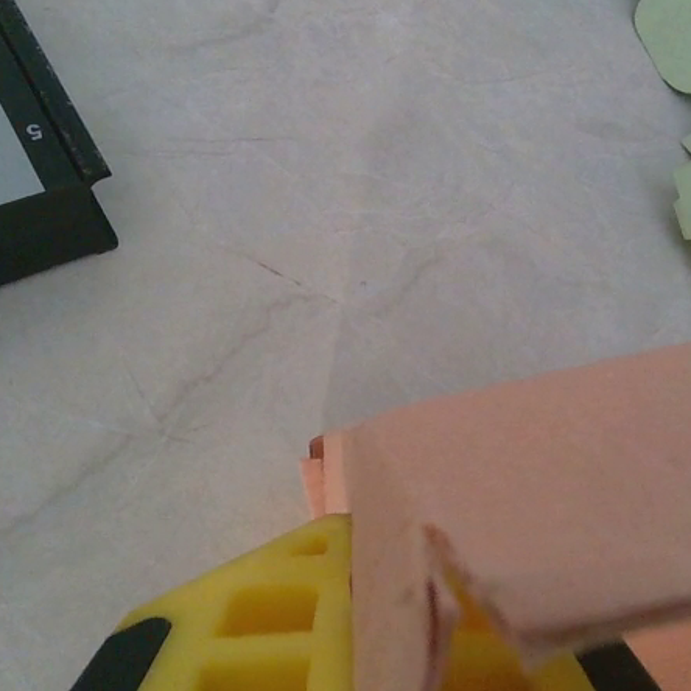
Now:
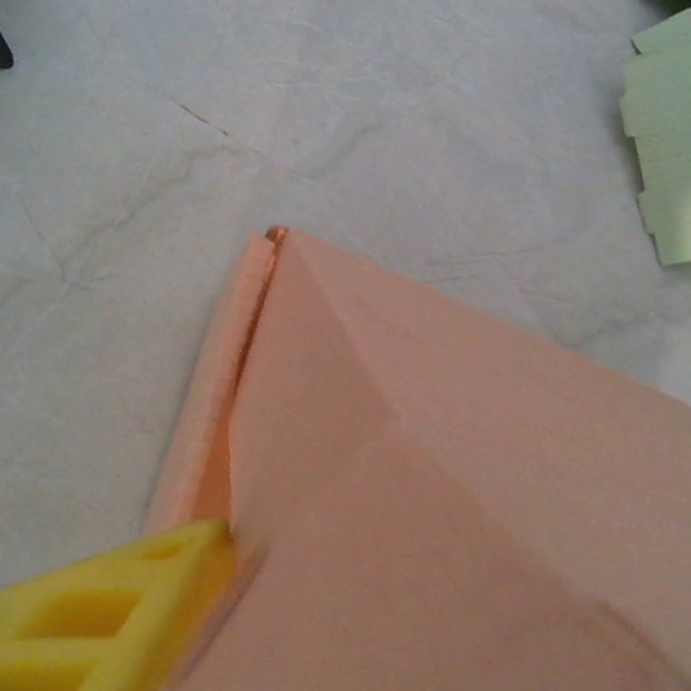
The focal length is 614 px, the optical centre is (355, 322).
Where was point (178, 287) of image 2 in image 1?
[262, 431]
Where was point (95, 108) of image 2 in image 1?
[185, 274]
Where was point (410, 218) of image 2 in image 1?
[474, 345]
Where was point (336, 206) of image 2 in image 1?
[403, 340]
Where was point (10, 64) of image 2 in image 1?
[115, 246]
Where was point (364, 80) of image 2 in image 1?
[422, 217]
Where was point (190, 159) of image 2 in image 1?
[268, 311]
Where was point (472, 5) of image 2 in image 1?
[519, 133]
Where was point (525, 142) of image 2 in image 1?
[582, 256]
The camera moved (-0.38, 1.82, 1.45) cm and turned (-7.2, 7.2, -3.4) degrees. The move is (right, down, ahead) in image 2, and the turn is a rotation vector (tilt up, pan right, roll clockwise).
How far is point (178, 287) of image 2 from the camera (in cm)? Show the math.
In image 1: (262, 431)
Lens distortion: small
Without the rotation = (262, 431) rotated by (7.2, -7.2, 3.4) degrees = (179, 347)
Disparity in y = 347 − 287 = 60 px
Pixels from centre = 347 − 322 = 25 px
Depth = (focal length × move down − pixels from centre × move ahead) / disparity = (614 × 1.82 − 25 × 1.45) / 60 = (1117.48 − 36.25) / 60 = 1081.23 / 60 = 18.0 cm
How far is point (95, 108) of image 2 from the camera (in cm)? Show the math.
In image 1: (185, 274)
Lens distortion: small
Without the rotation = (185, 274) rotated by (7.2, -7.2, 3.4) degrees = (100, 178)
Disparity in y = 178 − 108 = 70 px
Pixels from centre = 178 − 322 = -144 px
Depth = (focal length × move down − pixels from centre × move ahead) / disparity = (614 × 1.82 − (-144) × 1.45) / 70 = (1117.48 − (-208.8)) / 70 = 1326.28 / 70 = 18.9 cm
